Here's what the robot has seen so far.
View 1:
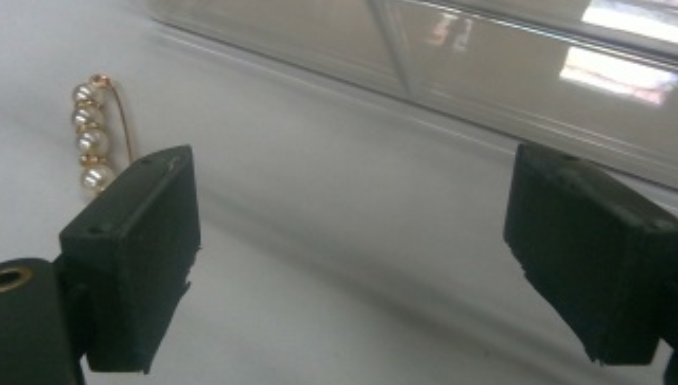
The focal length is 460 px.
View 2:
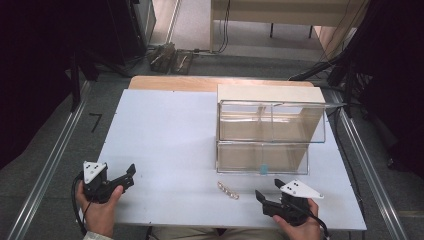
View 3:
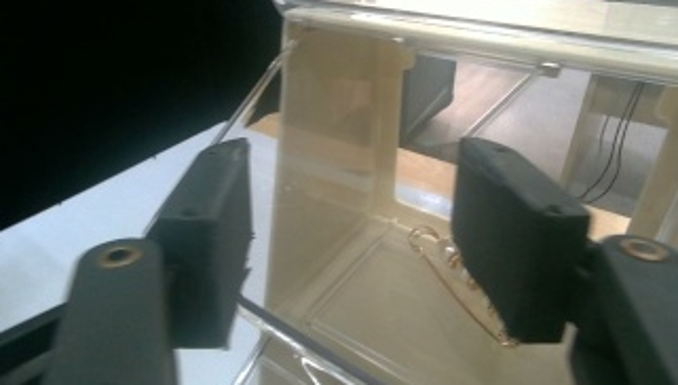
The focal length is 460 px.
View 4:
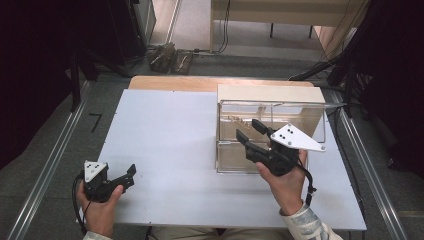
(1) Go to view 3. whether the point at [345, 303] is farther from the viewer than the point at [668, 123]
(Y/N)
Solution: Y
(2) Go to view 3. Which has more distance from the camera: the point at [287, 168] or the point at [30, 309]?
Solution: The point at [30, 309]
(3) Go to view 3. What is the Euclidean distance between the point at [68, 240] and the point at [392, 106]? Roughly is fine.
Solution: About 378 mm
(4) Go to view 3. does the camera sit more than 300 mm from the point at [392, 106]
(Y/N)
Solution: N
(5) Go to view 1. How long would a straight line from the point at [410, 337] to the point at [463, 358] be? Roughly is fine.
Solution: About 15 mm
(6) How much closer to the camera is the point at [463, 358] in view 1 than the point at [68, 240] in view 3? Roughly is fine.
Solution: 315 mm
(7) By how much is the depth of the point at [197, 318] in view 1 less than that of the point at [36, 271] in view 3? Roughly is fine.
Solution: 270 mm
